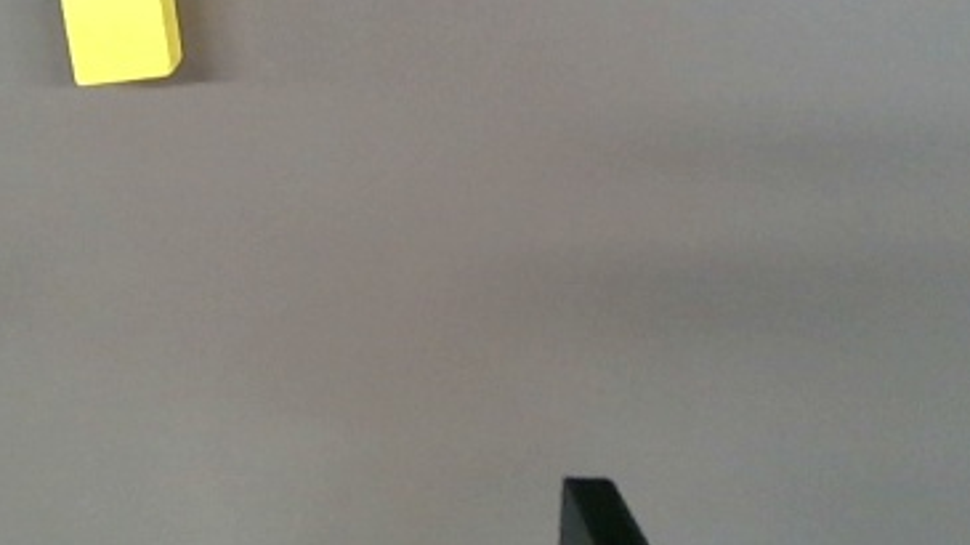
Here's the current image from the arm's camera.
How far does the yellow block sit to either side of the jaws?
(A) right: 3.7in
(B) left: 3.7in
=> B
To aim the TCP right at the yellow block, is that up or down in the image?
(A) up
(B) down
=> A
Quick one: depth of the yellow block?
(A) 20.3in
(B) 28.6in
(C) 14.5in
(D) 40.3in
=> A
